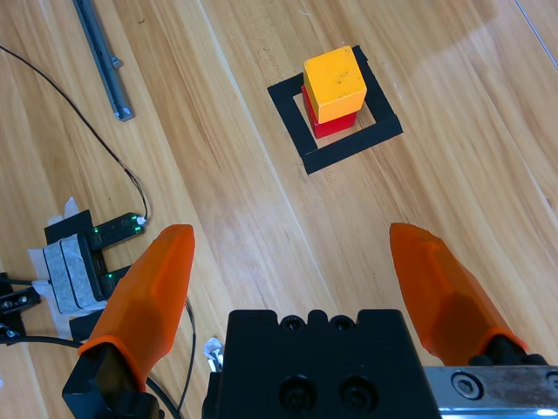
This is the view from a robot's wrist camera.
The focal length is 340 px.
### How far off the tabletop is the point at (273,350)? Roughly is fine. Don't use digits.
Twenty-six centimetres.

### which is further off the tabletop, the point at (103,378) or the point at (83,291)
The point at (103,378).

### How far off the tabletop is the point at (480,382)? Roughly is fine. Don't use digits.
Twenty-six centimetres.

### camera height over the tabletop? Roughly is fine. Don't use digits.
Thirty-four centimetres.

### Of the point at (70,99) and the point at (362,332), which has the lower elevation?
The point at (70,99).

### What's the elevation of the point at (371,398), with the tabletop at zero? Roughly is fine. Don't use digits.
Twenty-seven centimetres.

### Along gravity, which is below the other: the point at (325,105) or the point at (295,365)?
The point at (325,105).

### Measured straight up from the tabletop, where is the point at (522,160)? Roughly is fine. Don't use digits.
Zero centimetres.

